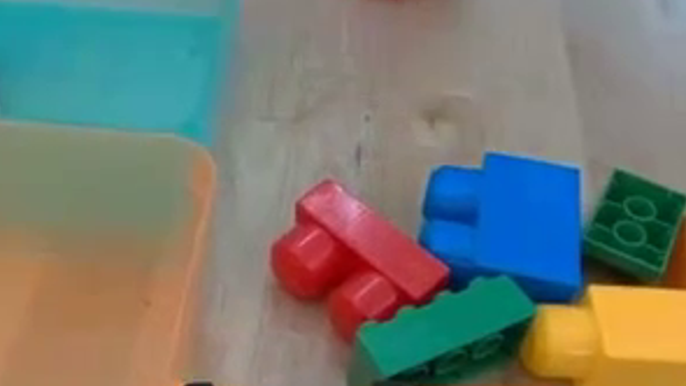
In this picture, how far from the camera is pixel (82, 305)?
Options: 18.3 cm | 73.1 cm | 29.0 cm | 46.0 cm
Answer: 29.0 cm
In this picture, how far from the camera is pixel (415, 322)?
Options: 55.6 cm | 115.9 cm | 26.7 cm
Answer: 26.7 cm
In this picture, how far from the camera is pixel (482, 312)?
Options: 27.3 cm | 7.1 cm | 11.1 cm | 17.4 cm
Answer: 27.3 cm
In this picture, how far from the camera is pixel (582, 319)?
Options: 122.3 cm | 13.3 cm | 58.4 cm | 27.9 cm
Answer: 27.9 cm
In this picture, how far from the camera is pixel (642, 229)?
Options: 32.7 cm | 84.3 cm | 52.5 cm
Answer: 32.7 cm
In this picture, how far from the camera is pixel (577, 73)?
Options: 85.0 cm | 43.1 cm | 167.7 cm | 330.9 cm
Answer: 43.1 cm
